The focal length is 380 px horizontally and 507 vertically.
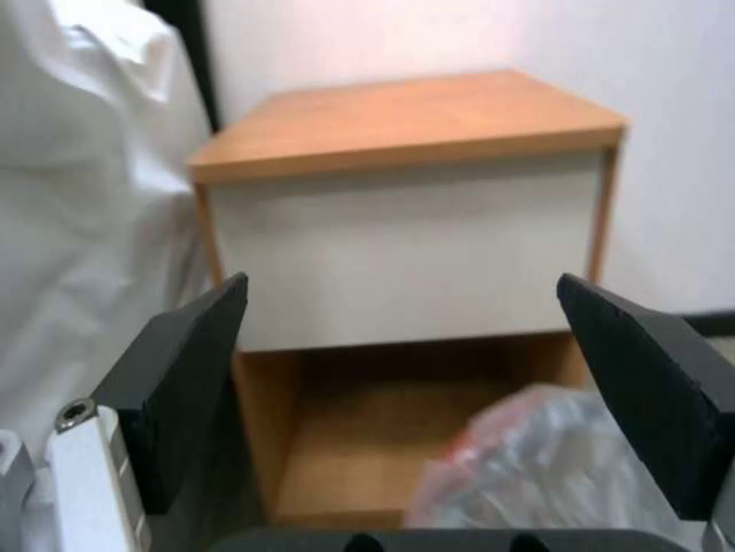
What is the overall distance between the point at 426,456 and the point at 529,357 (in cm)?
19.1

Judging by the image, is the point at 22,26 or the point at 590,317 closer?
the point at 590,317

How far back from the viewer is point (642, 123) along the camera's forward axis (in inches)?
23.66

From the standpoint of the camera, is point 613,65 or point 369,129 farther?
point 613,65

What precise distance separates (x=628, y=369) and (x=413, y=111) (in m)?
0.339

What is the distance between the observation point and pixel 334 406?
2.121ft

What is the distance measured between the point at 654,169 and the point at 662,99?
8.6cm

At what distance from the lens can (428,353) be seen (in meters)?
0.726

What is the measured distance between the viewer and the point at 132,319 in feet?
1.010

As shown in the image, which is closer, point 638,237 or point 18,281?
point 18,281

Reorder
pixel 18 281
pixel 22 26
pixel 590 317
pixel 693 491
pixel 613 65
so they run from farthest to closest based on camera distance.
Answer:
pixel 613 65 > pixel 18 281 > pixel 22 26 > pixel 590 317 > pixel 693 491

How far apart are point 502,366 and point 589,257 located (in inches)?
14.14

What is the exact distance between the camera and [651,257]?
67.8 centimetres

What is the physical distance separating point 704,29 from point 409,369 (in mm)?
606

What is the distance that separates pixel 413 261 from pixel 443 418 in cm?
32.9

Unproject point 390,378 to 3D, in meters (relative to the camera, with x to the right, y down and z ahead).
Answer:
(0.040, 0.139, 0.684)

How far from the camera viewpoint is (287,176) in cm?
31.4

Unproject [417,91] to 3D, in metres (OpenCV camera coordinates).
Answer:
(0.065, -0.181, 0.488)

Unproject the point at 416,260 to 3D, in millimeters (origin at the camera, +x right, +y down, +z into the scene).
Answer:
(45, -11, 348)

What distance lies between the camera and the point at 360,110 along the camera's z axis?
421mm

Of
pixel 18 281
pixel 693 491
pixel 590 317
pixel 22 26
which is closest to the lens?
pixel 693 491

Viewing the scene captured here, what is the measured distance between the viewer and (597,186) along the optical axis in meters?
0.317

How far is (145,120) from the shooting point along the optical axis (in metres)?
0.373
